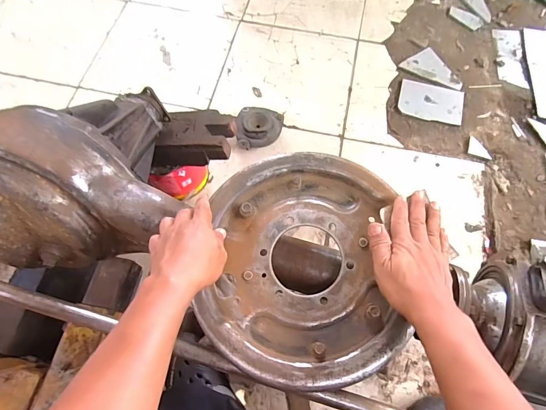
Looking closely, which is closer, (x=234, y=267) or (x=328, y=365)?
(x=328, y=365)

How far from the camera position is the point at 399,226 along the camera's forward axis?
40.4 centimetres

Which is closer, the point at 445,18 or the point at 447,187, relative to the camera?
the point at 447,187

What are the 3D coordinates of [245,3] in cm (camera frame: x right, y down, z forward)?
(-8.8, -65.8, 110.7)

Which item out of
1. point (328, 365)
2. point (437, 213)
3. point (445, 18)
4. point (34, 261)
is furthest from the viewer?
point (445, 18)

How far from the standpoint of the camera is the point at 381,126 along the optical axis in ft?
3.073

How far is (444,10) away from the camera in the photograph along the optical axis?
43.41 inches

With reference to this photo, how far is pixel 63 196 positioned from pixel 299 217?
308mm

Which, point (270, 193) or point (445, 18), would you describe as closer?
point (270, 193)

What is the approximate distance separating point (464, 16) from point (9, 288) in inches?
54.40

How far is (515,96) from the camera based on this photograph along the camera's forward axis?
0.979m

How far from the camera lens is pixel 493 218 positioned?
82.4 cm

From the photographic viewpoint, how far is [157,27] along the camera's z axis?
1.046 m

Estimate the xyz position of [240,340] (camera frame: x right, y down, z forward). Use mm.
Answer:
(-39, 161, 383)

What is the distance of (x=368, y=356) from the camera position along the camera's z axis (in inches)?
14.57

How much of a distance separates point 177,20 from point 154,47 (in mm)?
127

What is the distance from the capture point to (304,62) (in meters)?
1.020

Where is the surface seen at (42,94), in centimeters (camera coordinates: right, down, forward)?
(-63.5, -30.2, 93.4)

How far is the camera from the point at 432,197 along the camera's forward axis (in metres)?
0.869

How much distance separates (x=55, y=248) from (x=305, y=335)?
367mm

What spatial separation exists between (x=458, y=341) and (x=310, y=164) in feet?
0.896

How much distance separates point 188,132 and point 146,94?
102mm

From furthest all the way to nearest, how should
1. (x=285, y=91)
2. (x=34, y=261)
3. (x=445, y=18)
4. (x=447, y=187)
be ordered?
(x=445, y=18) > (x=285, y=91) > (x=447, y=187) > (x=34, y=261)
